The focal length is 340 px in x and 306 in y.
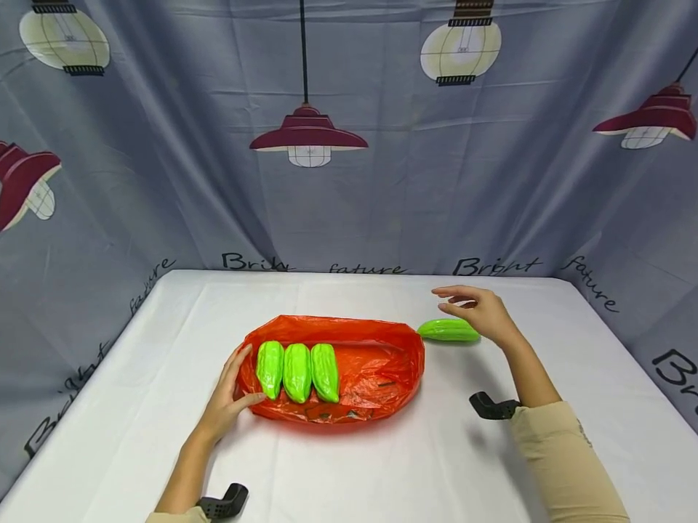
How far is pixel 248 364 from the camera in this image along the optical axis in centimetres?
55.0

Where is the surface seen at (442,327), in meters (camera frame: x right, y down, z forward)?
(0.178, 0.139, 0.660)

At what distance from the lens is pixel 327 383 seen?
54.8cm

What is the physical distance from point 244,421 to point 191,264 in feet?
1.495

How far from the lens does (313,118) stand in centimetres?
57.1

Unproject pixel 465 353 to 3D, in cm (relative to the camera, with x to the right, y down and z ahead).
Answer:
(22.2, 19.5, 66.1)

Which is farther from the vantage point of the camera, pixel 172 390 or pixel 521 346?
pixel 172 390

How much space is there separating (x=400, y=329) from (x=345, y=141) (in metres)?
0.379

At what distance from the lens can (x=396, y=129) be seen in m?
0.599

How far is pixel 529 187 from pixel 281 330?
1.896ft

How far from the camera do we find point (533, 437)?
41.6cm

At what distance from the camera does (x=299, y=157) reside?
616 mm

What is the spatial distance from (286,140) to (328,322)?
0.362 m

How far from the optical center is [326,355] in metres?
0.594

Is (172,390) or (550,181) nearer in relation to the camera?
(172,390)

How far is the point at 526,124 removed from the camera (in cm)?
61.3

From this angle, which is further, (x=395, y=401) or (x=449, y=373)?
(x=449, y=373)

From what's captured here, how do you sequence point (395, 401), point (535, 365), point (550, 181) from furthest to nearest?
point (550, 181) → point (395, 401) → point (535, 365)

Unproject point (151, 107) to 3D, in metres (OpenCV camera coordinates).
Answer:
(-0.318, -0.275, 0.537)

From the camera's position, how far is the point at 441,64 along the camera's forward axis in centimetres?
53.2

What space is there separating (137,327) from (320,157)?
528mm

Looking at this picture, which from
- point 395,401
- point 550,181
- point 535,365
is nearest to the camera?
point 535,365

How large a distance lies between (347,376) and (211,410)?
0.231 meters
